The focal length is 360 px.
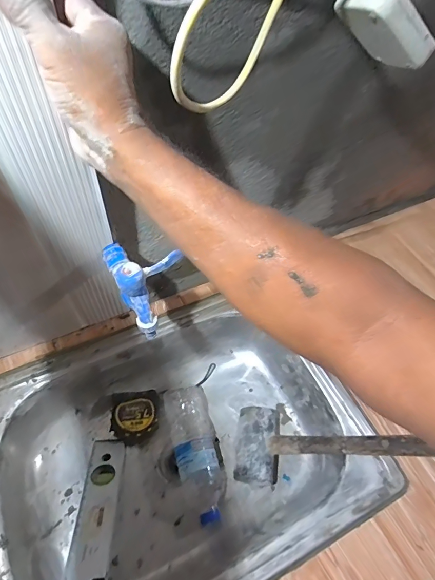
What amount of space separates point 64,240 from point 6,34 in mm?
220

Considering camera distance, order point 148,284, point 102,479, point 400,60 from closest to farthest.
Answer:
1. point 400,60
2. point 102,479
3. point 148,284

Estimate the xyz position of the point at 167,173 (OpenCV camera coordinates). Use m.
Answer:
(-0.036, -0.085, 0.263)

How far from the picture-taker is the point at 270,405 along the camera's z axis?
0.680 meters

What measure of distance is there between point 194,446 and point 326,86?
56.6 centimetres

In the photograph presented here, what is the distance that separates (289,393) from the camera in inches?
26.58

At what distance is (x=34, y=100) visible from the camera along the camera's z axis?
293 mm

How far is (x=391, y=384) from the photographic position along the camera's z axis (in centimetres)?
24.4

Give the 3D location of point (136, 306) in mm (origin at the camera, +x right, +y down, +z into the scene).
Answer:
(-98, 20, 437)

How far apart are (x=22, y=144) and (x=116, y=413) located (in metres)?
0.448

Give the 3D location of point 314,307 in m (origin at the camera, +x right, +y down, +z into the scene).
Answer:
(0.070, 0.012, 0.260)

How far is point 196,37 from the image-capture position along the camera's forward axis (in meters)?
0.357

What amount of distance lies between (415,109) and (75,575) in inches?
32.66

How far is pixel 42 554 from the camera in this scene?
1.689ft

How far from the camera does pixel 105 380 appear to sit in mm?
645

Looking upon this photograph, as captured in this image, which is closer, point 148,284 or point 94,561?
point 94,561

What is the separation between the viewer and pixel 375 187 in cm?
72.1

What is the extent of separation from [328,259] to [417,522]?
430 millimetres

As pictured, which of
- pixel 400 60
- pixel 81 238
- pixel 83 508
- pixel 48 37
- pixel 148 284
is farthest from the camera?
pixel 148 284

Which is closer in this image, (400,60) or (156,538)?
(400,60)

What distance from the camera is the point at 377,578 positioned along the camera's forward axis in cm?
44.0

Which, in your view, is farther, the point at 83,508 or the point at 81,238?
the point at 83,508

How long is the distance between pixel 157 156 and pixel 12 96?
13.3cm
